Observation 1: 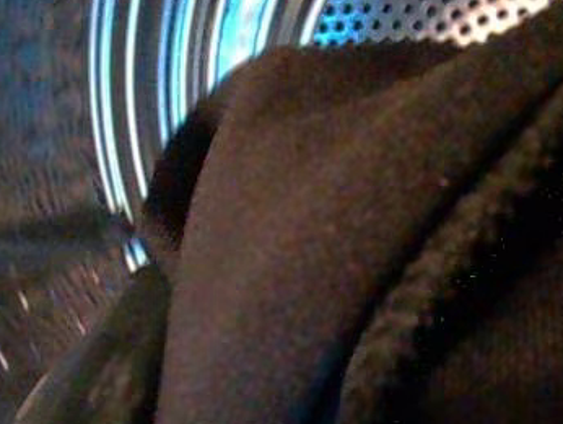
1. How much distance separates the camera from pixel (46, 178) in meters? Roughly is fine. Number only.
0.47
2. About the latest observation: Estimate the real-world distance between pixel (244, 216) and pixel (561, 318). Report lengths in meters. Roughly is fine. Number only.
0.03
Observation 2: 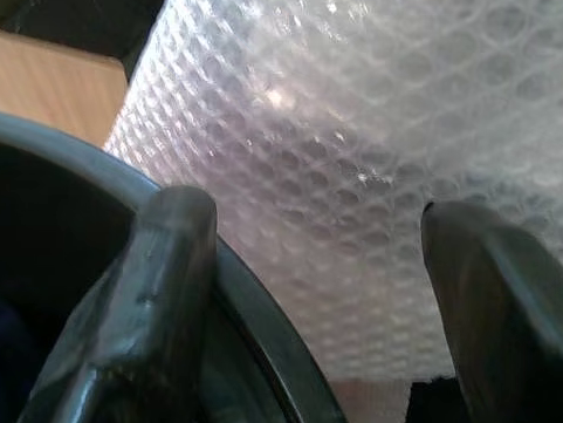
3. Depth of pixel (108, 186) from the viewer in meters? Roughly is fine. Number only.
0.13
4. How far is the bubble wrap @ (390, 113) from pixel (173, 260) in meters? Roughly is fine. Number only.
0.07
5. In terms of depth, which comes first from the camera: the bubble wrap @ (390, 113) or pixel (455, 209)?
pixel (455, 209)
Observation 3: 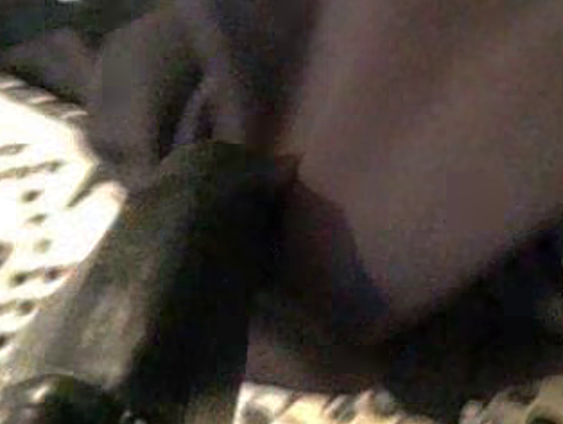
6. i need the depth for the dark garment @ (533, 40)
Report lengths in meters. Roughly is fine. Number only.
0.07
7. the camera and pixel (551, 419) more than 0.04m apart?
Yes.
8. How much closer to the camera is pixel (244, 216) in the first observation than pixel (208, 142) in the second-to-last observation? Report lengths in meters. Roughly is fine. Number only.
0.09
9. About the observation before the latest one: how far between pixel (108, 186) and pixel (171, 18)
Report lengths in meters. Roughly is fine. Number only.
0.07
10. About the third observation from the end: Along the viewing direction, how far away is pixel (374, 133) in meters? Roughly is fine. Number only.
0.06
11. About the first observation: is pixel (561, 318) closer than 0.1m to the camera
Yes.
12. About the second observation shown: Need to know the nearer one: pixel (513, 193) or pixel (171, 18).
pixel (513, 193)
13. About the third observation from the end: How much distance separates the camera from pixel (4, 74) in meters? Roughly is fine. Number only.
0.45
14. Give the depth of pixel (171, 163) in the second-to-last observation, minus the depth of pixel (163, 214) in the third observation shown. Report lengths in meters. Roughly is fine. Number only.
0.10
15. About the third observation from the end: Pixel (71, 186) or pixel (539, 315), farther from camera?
pixel (71, 186)
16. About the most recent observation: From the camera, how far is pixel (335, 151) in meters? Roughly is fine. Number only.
0.09
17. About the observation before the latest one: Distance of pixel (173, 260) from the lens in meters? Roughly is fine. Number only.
0.07
